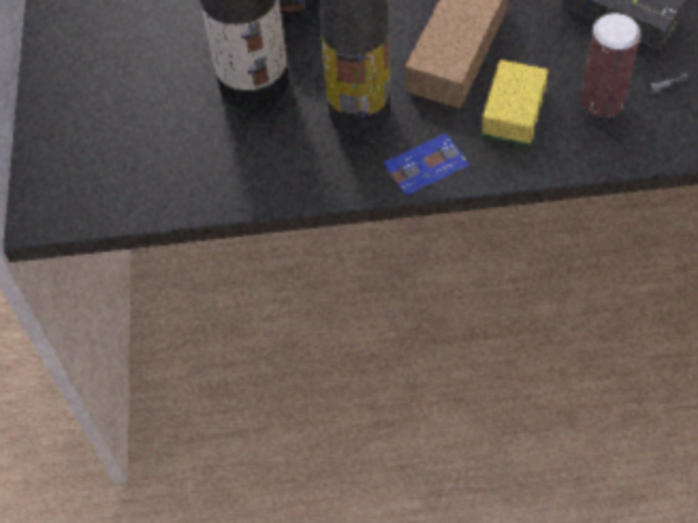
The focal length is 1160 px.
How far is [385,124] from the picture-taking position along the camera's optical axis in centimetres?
139.1

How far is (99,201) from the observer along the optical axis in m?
1.35

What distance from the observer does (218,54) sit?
1340mm

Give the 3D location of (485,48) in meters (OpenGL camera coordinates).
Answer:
(0.171, 0.268, -1.426)

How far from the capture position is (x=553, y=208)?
216.4 cm

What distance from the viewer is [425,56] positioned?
138.1 cm

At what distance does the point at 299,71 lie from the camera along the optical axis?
1.44 meters

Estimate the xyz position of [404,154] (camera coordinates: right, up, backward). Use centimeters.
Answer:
(6.6, 12.8, -136.8)

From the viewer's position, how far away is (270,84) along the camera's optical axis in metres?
1.38

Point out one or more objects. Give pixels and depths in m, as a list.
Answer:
- bottle [240,3]: 1.251 m
- can [609,65]: 1.296 m

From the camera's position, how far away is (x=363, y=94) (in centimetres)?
131.8
